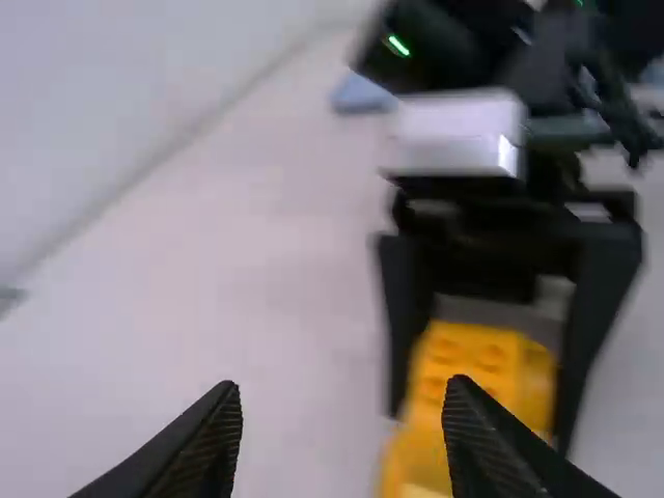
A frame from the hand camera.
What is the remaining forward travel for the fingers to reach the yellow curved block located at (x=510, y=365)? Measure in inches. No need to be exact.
2 in
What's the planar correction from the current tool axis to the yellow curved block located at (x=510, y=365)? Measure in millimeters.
65 mm right, 35 mm down
